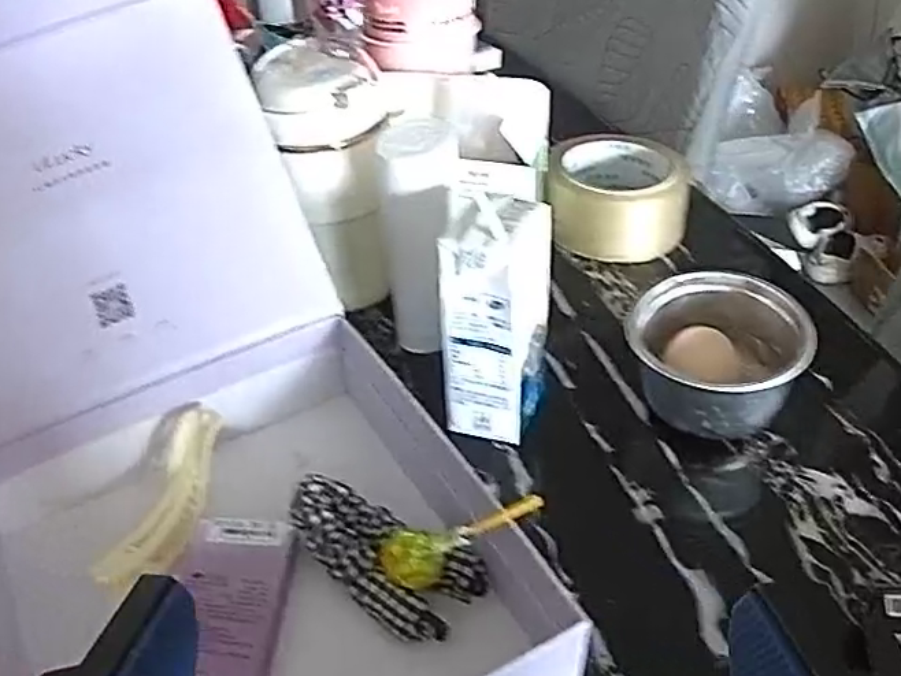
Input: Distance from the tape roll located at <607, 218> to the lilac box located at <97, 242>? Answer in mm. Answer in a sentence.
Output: The segment joining the lilac box located at <97, 242> and the tape roll located at <607, 218> has a length of 319 mm.
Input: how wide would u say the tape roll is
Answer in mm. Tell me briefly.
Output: The tape roll is roughly 96 mm across.
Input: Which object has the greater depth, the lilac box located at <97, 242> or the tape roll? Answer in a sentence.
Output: Of the lilac box located at <97, 242> and the tape roll, the more distant from the viewpoint is the tape roll.
